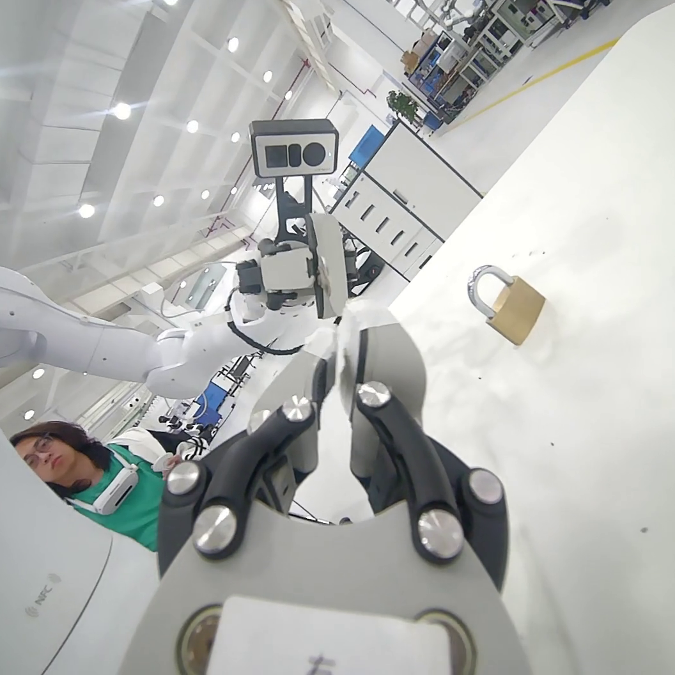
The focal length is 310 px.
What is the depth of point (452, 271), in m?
0.421
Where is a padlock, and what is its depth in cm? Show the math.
Pixel: (509, 307)
Opposite edges: (486, 322), (520, 277)
Size in pixels = √((520 − 486)² + (322 − 277)²) = 56 px
Actual size ≈ 4.4 cm
Depth = focal length × actual size / size in pixels = 310 × 4.4 / 56 = 24.4 cm
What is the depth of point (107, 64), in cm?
284.6
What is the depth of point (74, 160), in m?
3.260
